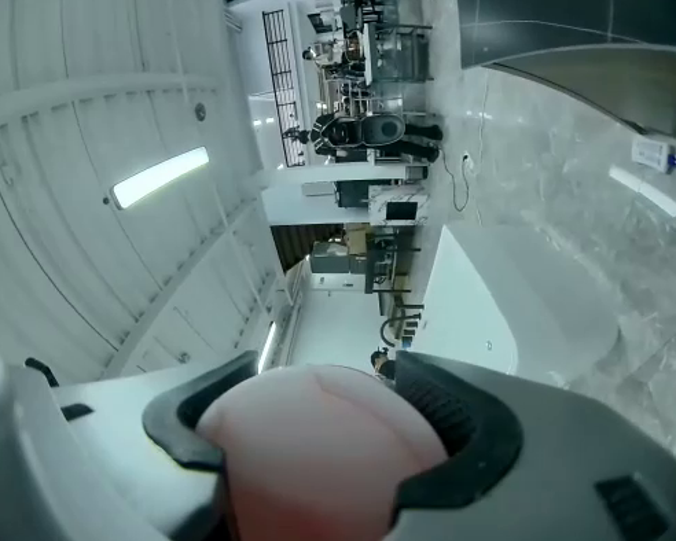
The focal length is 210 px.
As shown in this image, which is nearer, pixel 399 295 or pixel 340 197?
pixel 340 197

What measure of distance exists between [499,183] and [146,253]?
287.5 cm

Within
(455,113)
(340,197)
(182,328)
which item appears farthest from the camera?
(340,197)

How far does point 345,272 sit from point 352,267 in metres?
0.314

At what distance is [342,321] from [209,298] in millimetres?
3093

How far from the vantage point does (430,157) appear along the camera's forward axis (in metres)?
2.128

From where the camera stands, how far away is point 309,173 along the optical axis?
2812 mm

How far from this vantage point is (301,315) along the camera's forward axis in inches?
195.81

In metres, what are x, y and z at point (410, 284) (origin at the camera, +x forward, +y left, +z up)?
(3.699, -1.309, -0.271)

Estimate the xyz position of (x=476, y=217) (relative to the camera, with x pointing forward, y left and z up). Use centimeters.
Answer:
(150.4, -113.3, 41.2)

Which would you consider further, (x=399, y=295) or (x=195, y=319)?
(x=399, y=295)

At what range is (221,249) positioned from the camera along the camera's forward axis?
2597 millimetres

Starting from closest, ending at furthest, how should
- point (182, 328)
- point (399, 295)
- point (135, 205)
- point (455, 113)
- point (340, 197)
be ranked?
point (135, 205) < point (455, 113) < point (182, 328) < point (340, 197) < point (399, 295)

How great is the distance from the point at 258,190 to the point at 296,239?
1.634 metres

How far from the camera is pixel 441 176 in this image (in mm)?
2074

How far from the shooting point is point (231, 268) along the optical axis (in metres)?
2.857

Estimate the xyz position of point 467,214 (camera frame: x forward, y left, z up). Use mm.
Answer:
(1636, -1147, 469)

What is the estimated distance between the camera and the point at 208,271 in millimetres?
2354

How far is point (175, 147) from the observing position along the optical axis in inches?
62.79

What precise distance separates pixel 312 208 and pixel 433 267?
10.414 ft

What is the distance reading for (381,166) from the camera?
2635 mm

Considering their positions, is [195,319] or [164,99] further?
[195,319]

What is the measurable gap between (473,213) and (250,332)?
3366 mm
